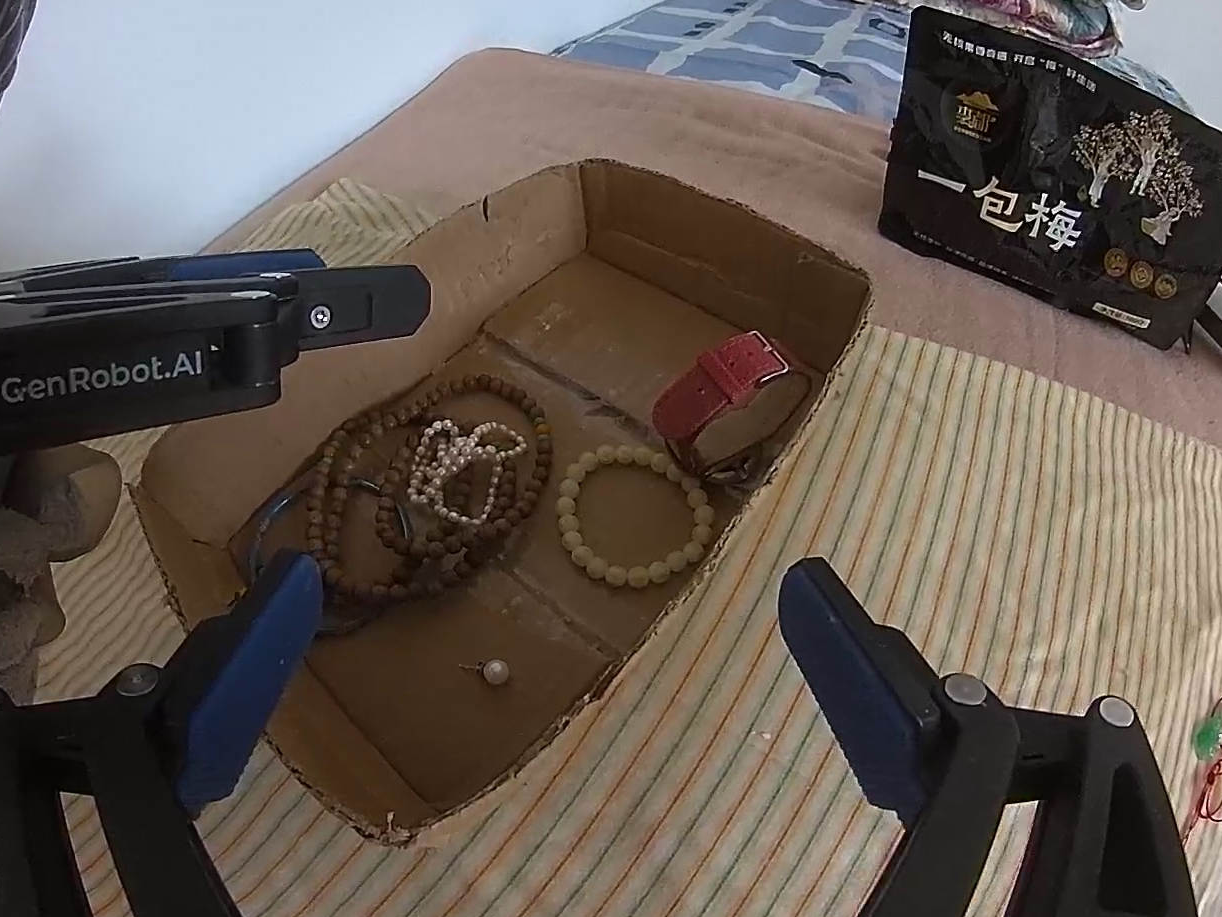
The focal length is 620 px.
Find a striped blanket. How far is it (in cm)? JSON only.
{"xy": [1052, 543], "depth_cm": 18.7}
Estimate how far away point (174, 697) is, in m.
0.065
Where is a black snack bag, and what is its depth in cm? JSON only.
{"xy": [1041, 173], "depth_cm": 24.7}
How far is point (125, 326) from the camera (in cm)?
7.7
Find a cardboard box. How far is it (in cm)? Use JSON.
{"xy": [586, 286], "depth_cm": 31.6}
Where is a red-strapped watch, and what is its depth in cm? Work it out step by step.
Pixel: (725, 380)
Opposite edges: (667, 445), (787, 355)
Size in the image = √((787 - 667)² + (445 - 355)²) = 150 px
True size ≈ 5.1 cm
Depth = focal length × true size / size in the image = 620 × 5.1 / 150 = 21.1 cm
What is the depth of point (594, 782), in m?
0.168
